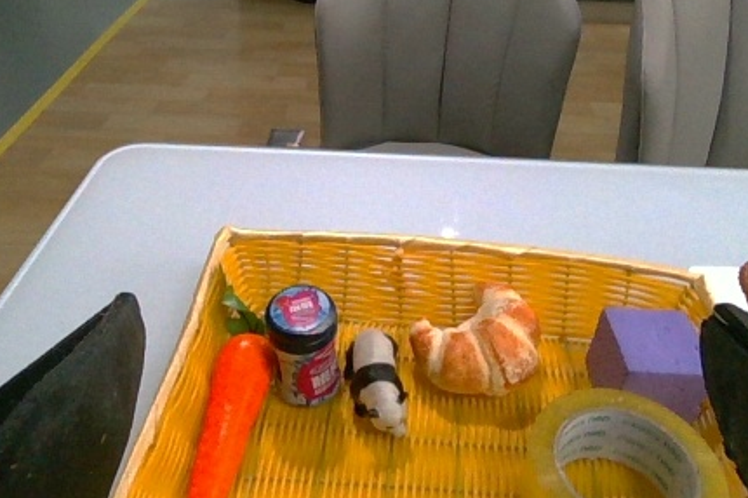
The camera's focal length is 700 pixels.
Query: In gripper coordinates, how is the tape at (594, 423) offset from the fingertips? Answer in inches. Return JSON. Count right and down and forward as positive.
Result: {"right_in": 5.7, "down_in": 11.3, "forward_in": 8.8}
